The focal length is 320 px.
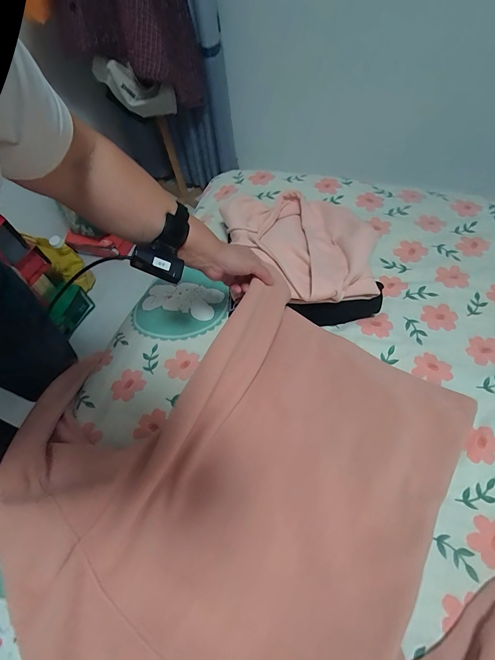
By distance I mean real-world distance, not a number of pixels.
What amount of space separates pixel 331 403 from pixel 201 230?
359 mm

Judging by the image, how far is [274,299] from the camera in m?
0.592

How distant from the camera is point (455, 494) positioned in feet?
1.616

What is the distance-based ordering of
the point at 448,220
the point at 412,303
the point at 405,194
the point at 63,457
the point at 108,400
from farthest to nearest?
1. the point at 405,194
2. the point at 448,220
3. the point at 412,303
4. the point at 108,400
5. the point at 63,457

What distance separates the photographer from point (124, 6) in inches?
40.41

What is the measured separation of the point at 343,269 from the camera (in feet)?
2.069

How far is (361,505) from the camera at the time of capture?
45.6cm

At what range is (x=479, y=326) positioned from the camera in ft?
2.078

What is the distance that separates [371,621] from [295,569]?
0.336ft

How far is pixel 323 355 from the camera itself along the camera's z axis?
1.977 ft

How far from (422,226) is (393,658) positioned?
2.686 feet

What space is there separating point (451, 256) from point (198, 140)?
54.47 inches

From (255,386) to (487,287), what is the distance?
55.4 cm

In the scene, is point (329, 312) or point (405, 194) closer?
point (329, 312)

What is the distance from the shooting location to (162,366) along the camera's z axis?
625mm

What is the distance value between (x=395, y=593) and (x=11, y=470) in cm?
54.7

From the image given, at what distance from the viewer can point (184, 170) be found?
172.1cm

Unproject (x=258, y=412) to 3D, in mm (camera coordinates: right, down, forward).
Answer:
(19, 145, 555)

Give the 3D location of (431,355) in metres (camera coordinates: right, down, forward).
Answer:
(0.350, 0.049, 0.602)

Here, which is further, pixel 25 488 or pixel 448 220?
pixel 448 220

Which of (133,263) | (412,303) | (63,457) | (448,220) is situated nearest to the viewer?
(133,263)

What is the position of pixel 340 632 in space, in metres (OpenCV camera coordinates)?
(0.116, 0.376, 0.393)

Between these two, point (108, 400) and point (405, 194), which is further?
point (405, 194)
